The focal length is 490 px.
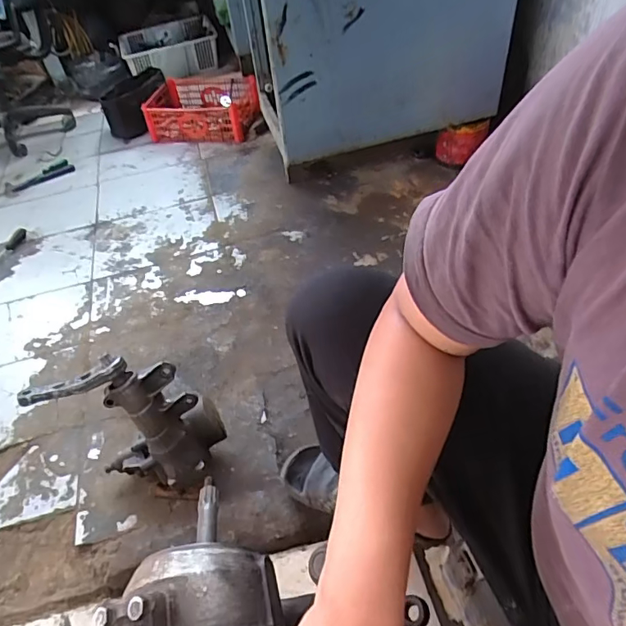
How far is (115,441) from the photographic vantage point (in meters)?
1.01

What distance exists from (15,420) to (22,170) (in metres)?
1.14

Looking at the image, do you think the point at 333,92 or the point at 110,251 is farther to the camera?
the point at 110,251

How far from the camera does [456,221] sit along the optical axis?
32.1 cm

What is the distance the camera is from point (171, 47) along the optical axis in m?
2.05

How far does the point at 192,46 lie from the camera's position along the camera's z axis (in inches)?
81.94

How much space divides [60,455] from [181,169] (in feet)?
3.60

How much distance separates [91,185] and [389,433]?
1651mm

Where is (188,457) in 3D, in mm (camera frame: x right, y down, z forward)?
(-227, 261, 874)

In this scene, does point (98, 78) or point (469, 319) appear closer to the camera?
point (469, 319)

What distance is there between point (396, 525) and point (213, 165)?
5.165 feet

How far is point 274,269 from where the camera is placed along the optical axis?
134.3cm

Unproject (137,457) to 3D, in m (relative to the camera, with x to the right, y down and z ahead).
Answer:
(-0.330, 0.271, 0.900)

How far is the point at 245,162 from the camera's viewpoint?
175.8 centimetres

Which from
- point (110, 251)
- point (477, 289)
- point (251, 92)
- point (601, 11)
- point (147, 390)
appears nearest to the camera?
point (477, 289)

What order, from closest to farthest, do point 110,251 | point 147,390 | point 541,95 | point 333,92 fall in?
point 541,95
point 147,390
point 333,92
point 110,251

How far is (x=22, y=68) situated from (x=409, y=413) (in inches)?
90.20

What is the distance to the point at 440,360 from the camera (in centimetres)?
42.5

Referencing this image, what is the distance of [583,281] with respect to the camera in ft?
0.81

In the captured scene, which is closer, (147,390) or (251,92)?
(147,390)

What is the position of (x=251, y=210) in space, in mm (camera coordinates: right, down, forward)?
(-197, -323, 1533)

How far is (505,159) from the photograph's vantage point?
0.27 metres

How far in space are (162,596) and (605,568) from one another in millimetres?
370
